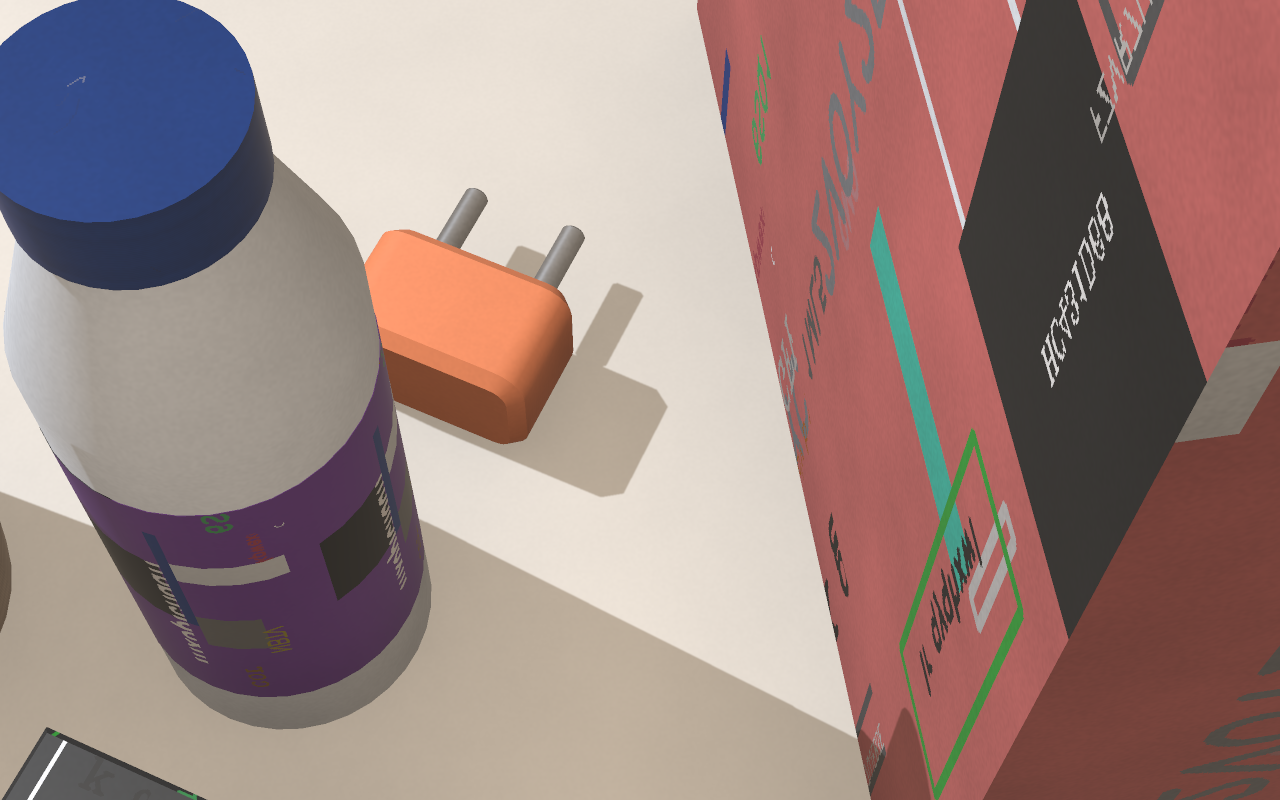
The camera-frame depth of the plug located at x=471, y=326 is 32.1 centimetres.
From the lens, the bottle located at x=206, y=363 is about 22.1 centimetres away.
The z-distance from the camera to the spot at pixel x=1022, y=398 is 19.0 centimetres.
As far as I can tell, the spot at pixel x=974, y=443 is 21.1 centimetres from the camera.
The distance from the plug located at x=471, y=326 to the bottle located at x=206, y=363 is 10.2 centimetres.
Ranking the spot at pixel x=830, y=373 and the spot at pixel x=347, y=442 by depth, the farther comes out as the spot at pixel x=830, y=373.
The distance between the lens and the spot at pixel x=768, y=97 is 31.3 centimetres.
